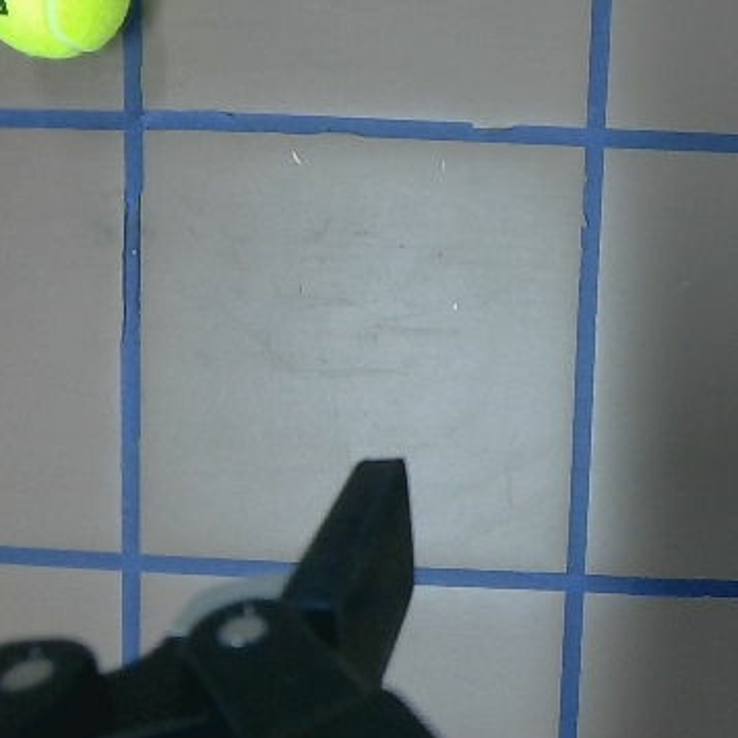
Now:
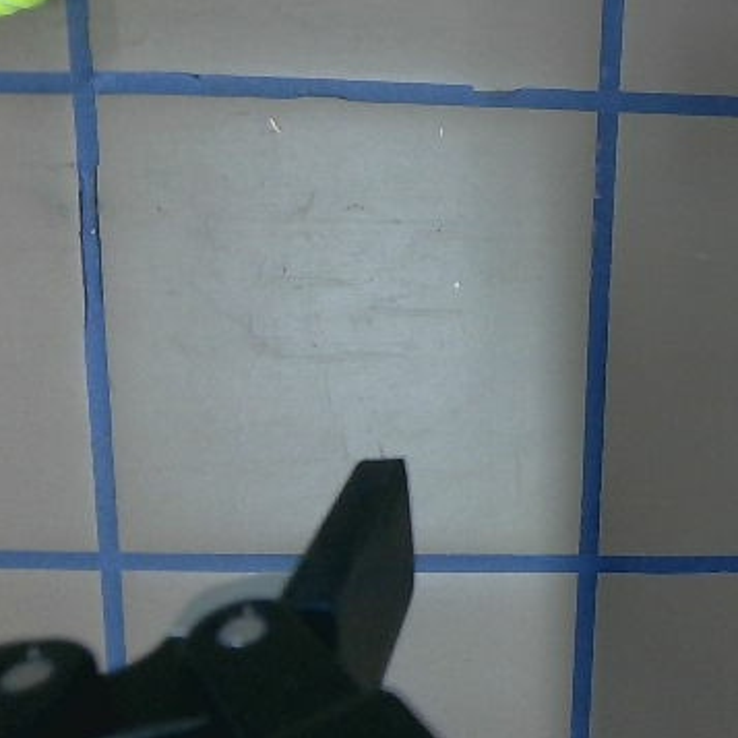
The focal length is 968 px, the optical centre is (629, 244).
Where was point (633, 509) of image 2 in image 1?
[619, 529]
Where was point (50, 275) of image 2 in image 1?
[95, 291]
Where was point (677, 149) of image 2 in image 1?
[659, 182]
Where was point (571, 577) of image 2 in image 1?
[559, 595]
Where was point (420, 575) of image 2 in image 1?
[417, 587]
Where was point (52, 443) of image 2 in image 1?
[87, 447]
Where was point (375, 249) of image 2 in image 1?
[381, 271]
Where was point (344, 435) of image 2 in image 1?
[348, 447]
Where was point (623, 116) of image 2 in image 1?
[608, 151]
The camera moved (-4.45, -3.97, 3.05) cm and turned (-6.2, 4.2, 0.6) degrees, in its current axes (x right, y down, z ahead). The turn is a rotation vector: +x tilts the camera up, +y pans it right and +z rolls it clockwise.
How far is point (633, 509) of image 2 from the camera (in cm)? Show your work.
In image 1: (619, 529)
Lens distortion: small
With the camera's turn undone = (619, 529) rotated by (6.2, -4.2, -0.6) degrees = (551, 419)
Shift in y = 419 − 509 = -90 px
Pixels from centre = 419 − 244 = 175 px
Depth = (focal length × move down − pixels from centre × move ahead) ÷ shift = (968 × (-3.97) − 175 × 3.05) ÷ (-90) = (-3842.96 − 533.75) ÷ (-90) = -4376.71 ÷ (-90) = 48.6 cm
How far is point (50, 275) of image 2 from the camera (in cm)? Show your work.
In image 1: (95, 291)
Lens distortion: small
With the camera's turn undone = (95, 291) rotated by (6.2, -4.2, -0.6) degrees = (-2, 192)
Shift in y = 192 − 275 = -83 px
Pixels from centre = 192 − 244 = -52 px
Depth = (focal length × move down − pixels from centre × move ahead) ÷ shift = (968 × (-3.97) − (-52) × 3.05) ÷ (-83) = (-3842.96 − (-158.6)) ÷ (-83) = -3684.36 ÷ (-83) = 44.4 cm
